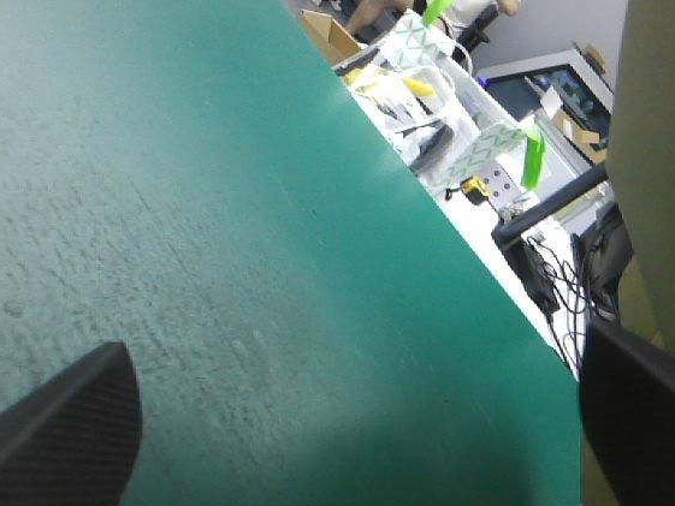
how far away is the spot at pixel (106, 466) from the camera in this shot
108 millimetres
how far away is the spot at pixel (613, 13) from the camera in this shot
2943 millimetres
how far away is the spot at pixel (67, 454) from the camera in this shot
96 millimetres
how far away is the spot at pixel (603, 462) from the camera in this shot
112 millimetres
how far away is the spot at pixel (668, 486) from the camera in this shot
92 millimetres
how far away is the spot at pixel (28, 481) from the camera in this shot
85 millimetres
